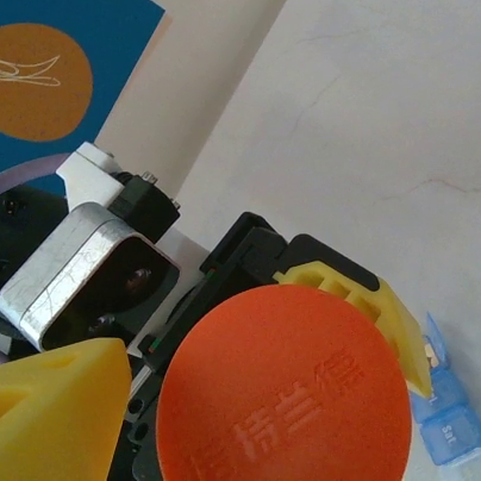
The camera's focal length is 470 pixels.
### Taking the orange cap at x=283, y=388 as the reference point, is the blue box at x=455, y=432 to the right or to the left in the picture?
right

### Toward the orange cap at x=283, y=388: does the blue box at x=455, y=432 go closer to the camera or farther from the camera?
closer

